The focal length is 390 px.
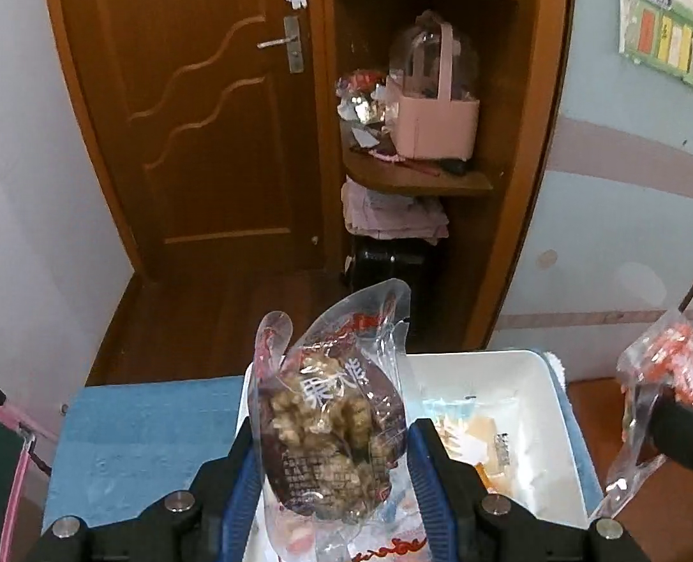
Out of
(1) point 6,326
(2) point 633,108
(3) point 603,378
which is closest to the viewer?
(2) point 633,108

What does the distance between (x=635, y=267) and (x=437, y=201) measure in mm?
602

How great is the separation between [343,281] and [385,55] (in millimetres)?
872

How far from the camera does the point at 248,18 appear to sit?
3.205 ft

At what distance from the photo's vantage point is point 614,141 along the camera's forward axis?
0.62 meters

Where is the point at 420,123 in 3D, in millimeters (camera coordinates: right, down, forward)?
(155, -335, 774)

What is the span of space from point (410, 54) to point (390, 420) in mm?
796

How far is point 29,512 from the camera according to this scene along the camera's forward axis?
26.21 inches

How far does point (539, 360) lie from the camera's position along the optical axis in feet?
1.24

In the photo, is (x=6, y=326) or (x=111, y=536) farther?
(x=6, y=326)

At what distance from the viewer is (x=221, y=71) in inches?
42.73

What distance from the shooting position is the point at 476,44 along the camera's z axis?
27.21 inches

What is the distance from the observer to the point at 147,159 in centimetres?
126.1

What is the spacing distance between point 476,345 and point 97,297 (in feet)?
4.30

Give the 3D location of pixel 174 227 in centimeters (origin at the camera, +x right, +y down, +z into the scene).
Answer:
(-68.6, -22.9, 147.1)

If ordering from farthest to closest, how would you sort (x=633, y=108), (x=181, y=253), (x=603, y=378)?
1. (x=181, y=253)
2. (x=603, y=378)
3. (x=633, y=108)

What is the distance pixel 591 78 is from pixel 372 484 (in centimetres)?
75.5

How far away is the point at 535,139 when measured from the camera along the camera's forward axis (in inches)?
24.09

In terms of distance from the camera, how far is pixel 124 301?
1.44m

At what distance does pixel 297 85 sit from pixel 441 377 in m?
1.07

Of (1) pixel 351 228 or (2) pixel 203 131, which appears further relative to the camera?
(2) pixel 203 131

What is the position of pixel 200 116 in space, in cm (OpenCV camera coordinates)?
(-48.2, -57.0, 118.3)

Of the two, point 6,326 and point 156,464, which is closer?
point 156,464
